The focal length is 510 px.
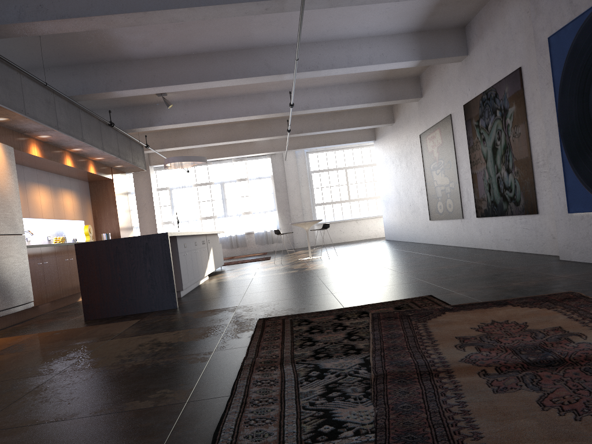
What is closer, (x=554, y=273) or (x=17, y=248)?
(x=554, y=273)

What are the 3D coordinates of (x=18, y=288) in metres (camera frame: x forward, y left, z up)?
(6.83, 4.00, -0.74)

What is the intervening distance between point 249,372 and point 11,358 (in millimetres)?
2740

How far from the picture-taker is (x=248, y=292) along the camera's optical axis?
23.6 feet

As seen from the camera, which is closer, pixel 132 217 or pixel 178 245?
pixel 178 245

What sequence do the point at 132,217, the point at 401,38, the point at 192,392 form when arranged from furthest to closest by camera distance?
the point at 132,217 > the point at 401,38 > the point at 192,392

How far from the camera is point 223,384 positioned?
9.37ft

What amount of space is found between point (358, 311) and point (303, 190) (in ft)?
52.3

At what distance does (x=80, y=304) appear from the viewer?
8.48 metres

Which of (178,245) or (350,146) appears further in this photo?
(350,146)

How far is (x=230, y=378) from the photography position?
9.72 ft

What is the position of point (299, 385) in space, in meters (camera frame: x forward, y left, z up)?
(2.61, 0.09, -0.78)

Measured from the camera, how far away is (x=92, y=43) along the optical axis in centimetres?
773

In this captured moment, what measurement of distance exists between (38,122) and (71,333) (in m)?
3.36

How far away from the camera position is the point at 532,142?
7.24 metres

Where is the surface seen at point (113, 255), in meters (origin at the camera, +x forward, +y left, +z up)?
(6.36, 2.54, -0.27)

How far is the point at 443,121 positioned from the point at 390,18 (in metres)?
3.08

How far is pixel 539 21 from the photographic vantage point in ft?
20.6

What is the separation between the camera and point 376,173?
68.1ft

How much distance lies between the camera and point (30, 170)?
8.94 meters

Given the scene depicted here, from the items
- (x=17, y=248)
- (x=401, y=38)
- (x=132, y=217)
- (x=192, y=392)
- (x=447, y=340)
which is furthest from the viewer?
(x=132, y=217)

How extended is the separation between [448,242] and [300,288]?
5537 millimetres

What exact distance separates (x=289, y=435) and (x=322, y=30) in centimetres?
759
